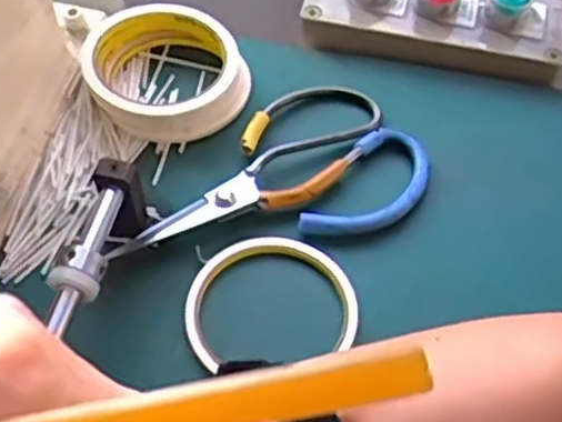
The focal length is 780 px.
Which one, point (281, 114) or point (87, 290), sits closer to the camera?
point (87, 290)

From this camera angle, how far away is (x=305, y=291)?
42.8cm

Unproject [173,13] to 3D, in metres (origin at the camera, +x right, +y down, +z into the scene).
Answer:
(-0.069, -0.126, 0.502)

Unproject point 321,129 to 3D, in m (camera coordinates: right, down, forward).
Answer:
(0.027, -0.053, 0.510)

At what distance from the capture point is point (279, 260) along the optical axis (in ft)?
1.420

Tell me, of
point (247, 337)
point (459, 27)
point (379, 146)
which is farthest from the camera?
point (459, 27)

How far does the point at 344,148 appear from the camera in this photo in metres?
0.480

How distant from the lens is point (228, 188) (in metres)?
0.441

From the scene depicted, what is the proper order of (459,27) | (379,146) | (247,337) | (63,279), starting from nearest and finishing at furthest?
(63,279)
(247,337)
(379,146)
(459,27)

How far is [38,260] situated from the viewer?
427 millimetres

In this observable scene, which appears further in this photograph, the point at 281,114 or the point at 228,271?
the point at 281,114

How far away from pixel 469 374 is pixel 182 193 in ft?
0.718

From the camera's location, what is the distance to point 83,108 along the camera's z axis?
478 mm

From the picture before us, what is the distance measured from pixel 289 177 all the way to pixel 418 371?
30.4 cm

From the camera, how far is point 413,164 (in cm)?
47.1

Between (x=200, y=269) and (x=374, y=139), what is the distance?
0.440 ft

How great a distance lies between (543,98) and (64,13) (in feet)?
1.038

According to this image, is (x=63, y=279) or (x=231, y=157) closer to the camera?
(x=63, y=279)

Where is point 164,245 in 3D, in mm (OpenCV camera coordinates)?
(-64, 19, 428)

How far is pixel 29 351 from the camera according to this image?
0.191 meters

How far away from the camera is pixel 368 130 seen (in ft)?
1.586

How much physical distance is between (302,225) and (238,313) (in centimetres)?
6.2

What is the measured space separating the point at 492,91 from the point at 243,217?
0.658 ft
